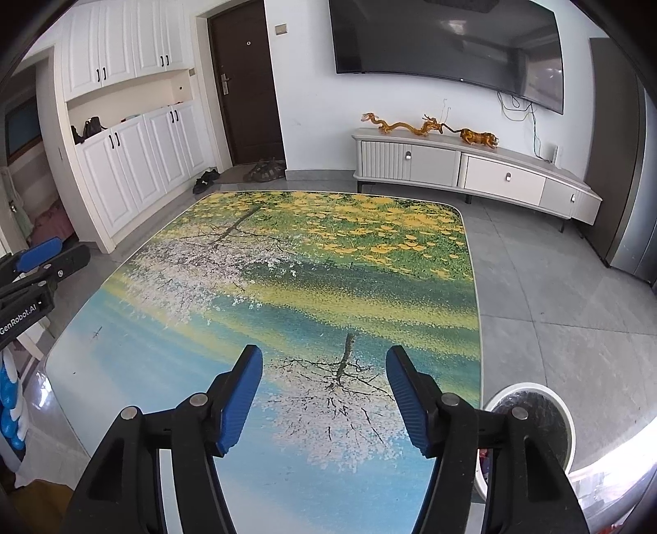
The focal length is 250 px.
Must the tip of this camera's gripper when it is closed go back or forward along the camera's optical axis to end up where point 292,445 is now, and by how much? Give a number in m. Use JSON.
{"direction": "forward", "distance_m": 0.034}

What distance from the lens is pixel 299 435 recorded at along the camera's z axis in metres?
0.169

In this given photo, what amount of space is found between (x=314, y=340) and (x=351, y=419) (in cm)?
8.4

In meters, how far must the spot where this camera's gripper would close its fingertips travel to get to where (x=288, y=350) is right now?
0.109

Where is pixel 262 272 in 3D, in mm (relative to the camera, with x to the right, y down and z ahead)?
(-80, -18, 318)

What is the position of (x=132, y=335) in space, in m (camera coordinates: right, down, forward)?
(-0.250, 0.064, 0.254)

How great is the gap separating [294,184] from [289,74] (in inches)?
34.11

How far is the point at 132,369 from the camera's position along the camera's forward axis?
0.714 ft

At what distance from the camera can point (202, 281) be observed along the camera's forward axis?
1.045 feet

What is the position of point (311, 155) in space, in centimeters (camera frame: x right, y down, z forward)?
(-9.3, -97.5, 170.3)

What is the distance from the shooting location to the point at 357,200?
1.496 ft

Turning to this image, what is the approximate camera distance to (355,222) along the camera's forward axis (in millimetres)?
394

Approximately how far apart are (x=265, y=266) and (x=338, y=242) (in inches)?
4.24

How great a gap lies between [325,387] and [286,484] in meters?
0.088

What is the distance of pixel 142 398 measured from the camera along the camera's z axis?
0.191 m

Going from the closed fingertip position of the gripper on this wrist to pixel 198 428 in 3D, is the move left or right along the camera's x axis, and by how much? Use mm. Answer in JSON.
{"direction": "left", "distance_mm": 38}

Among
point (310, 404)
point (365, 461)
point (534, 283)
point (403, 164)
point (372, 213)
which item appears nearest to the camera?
point (365, 461)

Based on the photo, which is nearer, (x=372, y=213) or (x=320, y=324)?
(x=320, y=324)

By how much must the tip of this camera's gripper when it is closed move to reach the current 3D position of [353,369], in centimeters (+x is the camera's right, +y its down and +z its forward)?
(2.4, 3.5, 7.9)

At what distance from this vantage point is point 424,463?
140 mm

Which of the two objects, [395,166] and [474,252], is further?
[395,166]

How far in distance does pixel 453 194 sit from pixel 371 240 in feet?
4.972

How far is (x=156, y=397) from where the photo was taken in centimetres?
19.3

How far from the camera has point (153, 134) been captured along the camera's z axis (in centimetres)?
154.2

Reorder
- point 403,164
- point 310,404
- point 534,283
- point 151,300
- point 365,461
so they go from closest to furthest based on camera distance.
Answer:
point 365,461
point 310,404
point 151,300
point 534,283
point 403,164

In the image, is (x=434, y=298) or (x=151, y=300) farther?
(x=151, y=300)

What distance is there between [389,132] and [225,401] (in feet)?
5.274
